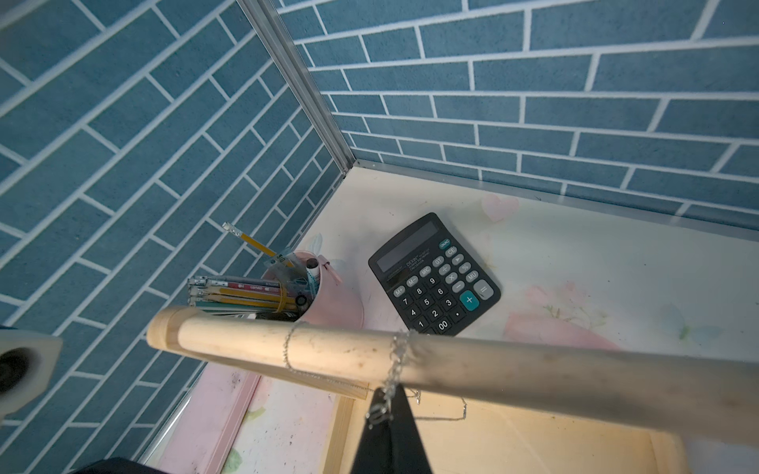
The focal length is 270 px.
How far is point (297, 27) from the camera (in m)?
0.41
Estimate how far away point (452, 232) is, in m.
0.40
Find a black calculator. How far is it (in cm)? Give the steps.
Location: (441, 292)
Edges: (396, 234), (467, 325)
Apparent size = sqrt((467 - 396)^2 + (325 - 234)^2) = 115 px
Actual size ≈ 14.5 cm
Depth = focal length * actual size / apparent size = 270 * 14.5 / 115 = 34.0 cm
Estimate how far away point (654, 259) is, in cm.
29.8
